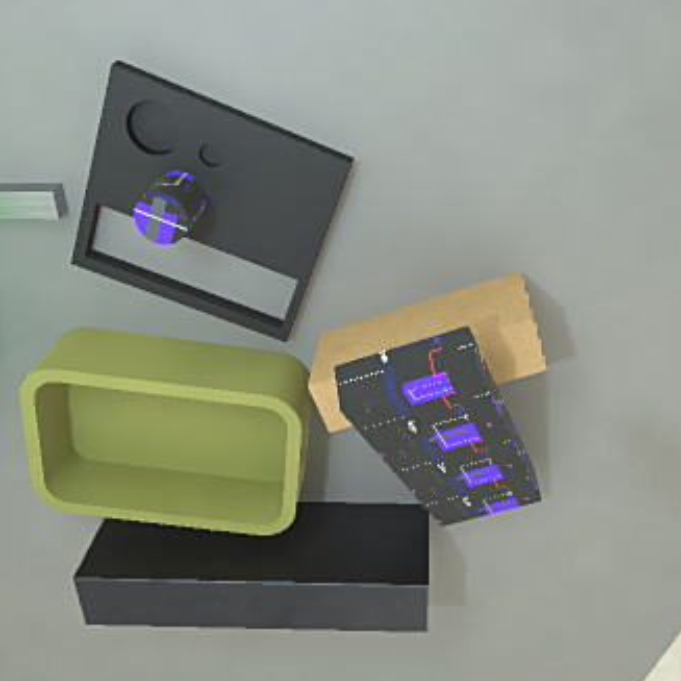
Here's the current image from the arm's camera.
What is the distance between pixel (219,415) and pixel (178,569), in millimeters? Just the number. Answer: 110
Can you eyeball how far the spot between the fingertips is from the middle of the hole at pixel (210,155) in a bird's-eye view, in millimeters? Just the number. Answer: 118
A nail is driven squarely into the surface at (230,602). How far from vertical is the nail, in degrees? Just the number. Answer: 0
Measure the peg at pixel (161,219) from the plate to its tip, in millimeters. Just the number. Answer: 43
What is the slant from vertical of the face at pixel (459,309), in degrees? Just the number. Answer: 0
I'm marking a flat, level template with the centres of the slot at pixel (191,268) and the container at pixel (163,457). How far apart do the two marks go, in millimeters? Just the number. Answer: 115
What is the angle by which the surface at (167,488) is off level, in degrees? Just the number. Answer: 90
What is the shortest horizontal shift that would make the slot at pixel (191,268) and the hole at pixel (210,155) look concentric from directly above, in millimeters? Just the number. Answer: 74
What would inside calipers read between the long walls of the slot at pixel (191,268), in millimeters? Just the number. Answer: 37
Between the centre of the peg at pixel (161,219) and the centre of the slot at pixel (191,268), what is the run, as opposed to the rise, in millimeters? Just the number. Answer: 46
